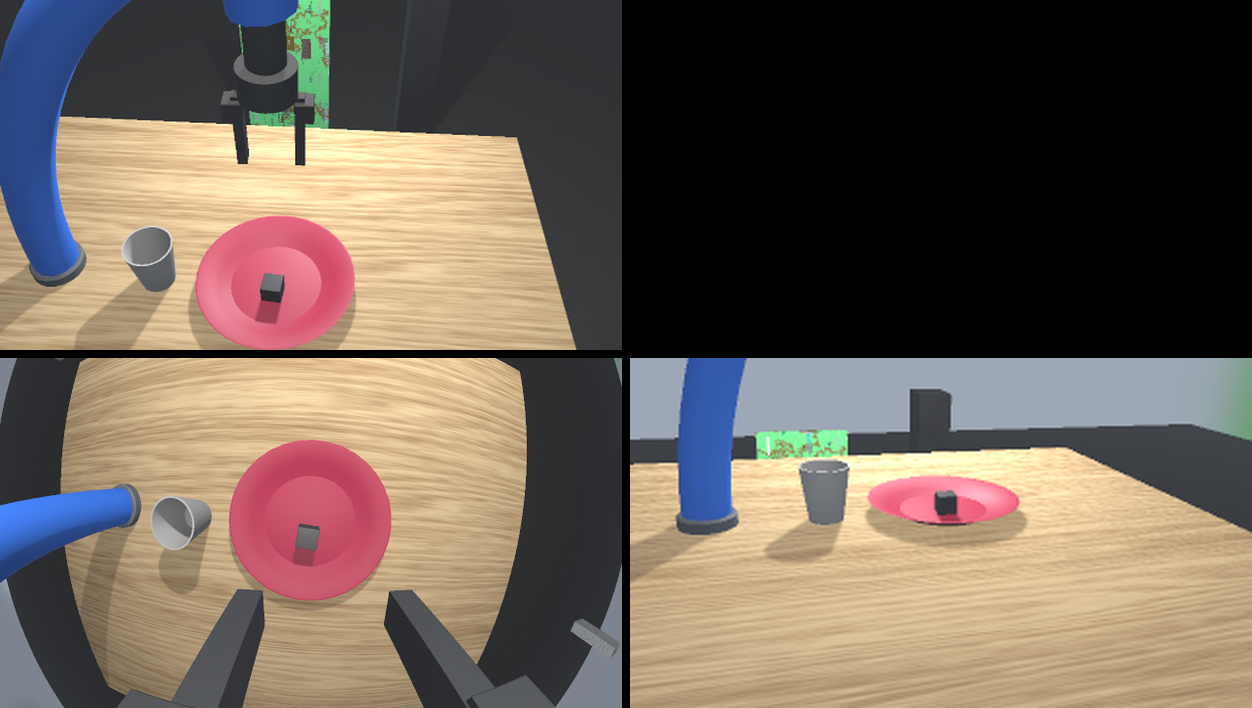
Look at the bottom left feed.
Q: For this image, determine the depth of the cup located at (178, 521). I need it in cm.
A: Its depth is about 37.6 cm.
Q: So is the plate located at (314, 499) further from the camera than 80 cm, would you say?
A: No.
Q: Does the cube located at (307, 537) fall at a range of less than 90 cm from the camera?
A: Yes.
Q: From the camera, how far is the spot at pixel (303, 393)? I need it in cm.
A: I'd say 35.9 cm.
Q: Verify: the spot at pixel (134, 452) has smaller depth from the camera than the spot at pixel (546, 619).
A: Yes.
Q: What is the depth value of the spot at pixel (112, 532)? I need it in cm.
A: It's roughly 40.8 cm from the lens.
Q: Depth estimate for the spot at pixel (357, 385), please. I need it in cm.
A: That's 35.5 cm.
